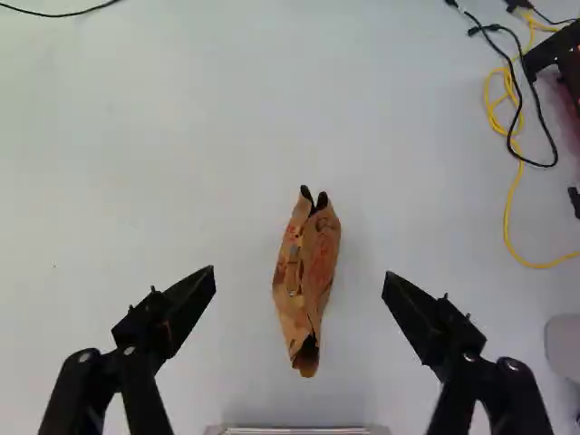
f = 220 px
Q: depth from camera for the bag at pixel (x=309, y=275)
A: 47.8cm
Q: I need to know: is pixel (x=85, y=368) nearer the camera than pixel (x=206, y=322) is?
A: yes
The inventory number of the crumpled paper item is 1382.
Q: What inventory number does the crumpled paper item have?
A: 1382
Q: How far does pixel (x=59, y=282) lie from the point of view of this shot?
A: 73.5cm
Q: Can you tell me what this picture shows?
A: A crumpled brown paper item lies on a pale surface between two black gripper fingers, with black and yellow cables off to the upper right.
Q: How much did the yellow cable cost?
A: The photo can't tell me that.
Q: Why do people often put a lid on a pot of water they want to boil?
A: The lid keeps heat in, so the water boils sooner.
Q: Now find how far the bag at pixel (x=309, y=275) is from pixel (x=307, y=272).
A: 2.0cm
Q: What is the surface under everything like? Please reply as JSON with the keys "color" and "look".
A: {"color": "pale grey-white", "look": "smooth and plain"}
